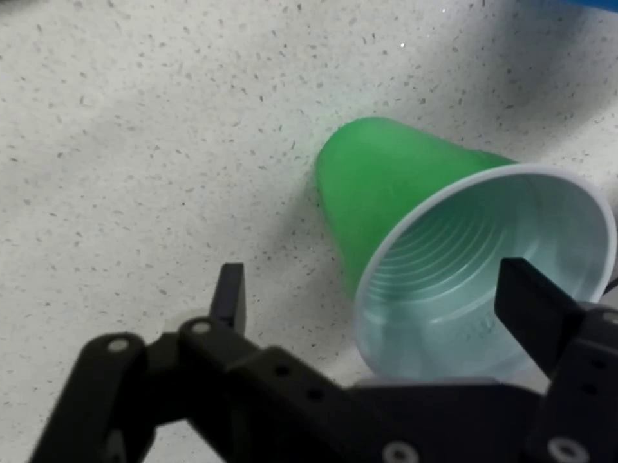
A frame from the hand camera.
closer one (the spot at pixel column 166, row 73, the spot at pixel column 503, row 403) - the spot at pixel column 503, row 403
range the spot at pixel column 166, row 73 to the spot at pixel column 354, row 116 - 9.6 centimeters
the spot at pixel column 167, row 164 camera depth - 23.2 centimeters
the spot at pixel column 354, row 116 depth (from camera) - 24.4 centimeters
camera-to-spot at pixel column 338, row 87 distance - 23.5 centimeters
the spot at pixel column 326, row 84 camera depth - 23.3 centimeters
